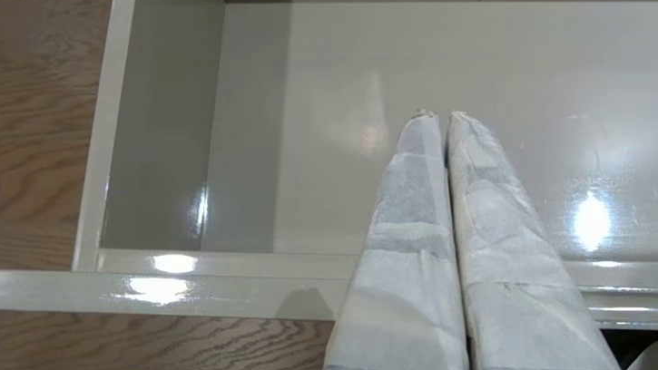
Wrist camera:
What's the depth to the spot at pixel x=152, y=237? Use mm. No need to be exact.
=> 384
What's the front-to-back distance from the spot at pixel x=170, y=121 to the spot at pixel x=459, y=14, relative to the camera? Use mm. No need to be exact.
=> 96
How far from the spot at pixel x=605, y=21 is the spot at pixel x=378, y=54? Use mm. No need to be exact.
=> 199
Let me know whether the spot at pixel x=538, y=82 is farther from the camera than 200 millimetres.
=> Yes
